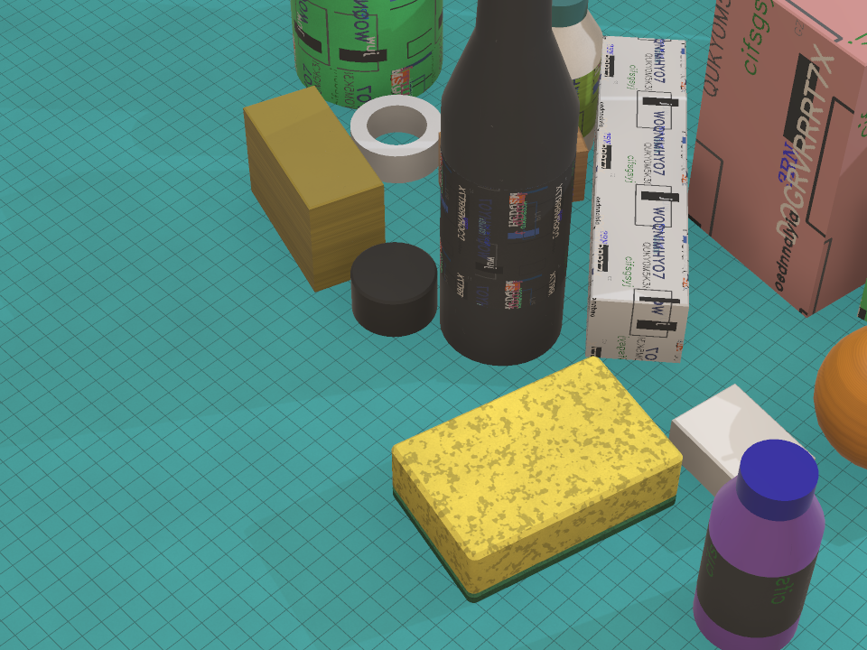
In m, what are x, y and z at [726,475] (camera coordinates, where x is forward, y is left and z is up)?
(0.772, -0.128, -0.066)

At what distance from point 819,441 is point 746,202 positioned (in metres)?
0.127

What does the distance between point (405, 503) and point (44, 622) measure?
6.40 inches

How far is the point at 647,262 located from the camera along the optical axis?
2.733 feet

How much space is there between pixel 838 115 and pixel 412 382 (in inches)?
9.10

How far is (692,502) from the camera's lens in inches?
31.06

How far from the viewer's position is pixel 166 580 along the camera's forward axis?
0.760 metres

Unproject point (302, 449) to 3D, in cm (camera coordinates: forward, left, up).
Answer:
(80.9, 6.0, -5.7)

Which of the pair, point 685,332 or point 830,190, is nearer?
point 830,190

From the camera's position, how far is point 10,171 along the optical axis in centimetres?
93.6

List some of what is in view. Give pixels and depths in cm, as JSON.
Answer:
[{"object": "sponge", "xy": [534, 477], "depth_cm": 75.5}]

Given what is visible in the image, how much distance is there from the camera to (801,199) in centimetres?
82.5

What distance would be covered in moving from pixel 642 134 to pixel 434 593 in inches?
10.81

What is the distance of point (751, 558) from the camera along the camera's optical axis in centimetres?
68.5

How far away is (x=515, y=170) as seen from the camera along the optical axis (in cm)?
75.0

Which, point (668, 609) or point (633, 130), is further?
point (633, 130)

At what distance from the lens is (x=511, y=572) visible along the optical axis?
750 mm
